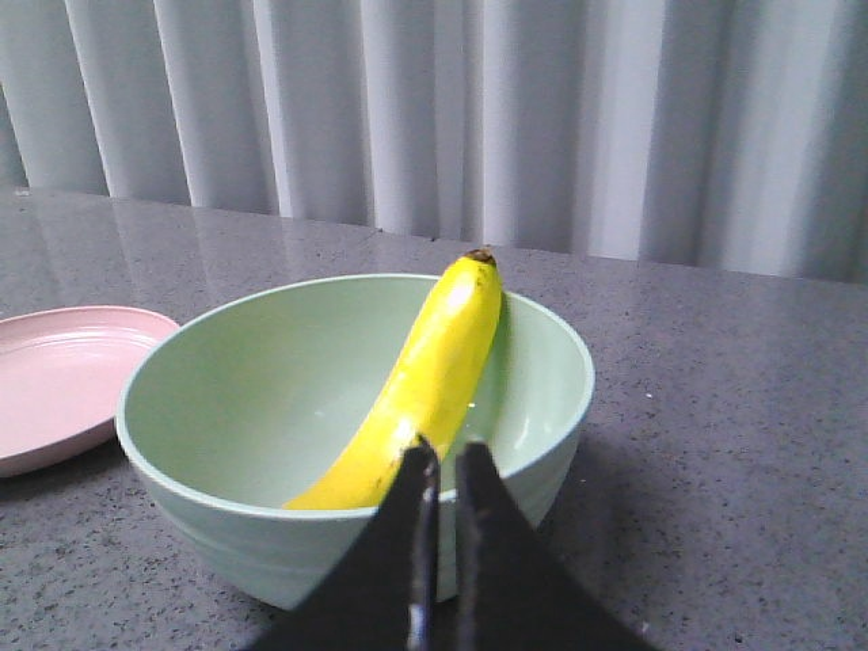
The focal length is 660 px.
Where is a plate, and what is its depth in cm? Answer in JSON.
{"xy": [71, 358], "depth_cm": 48.4}
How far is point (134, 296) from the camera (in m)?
0.603
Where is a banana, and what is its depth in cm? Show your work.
Position in the image: (429, 389)
Edge pixels: (386, 379), (458, 427)
Apparent size = sqrt((458 - 386)**2 + (427 - 379)**2) = 87 px
True size ~ 4.2 cm
Depth = focal length * true size / apparent size = 660 * 4.2 / 87 = 31.9 cm
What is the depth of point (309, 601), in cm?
7.1
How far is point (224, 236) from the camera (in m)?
0.755
